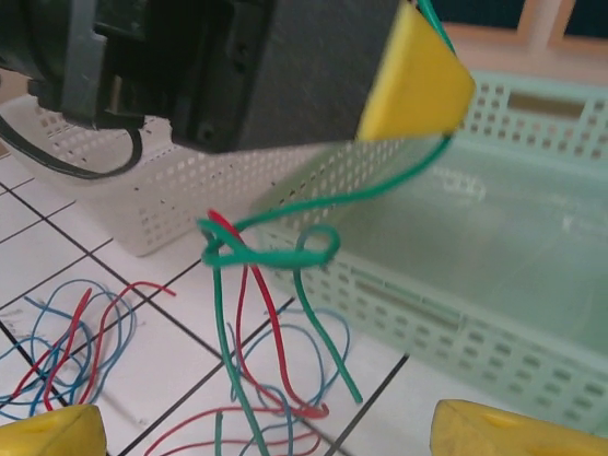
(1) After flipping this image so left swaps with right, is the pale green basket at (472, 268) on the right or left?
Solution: Left.
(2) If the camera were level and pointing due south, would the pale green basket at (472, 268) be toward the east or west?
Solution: West.
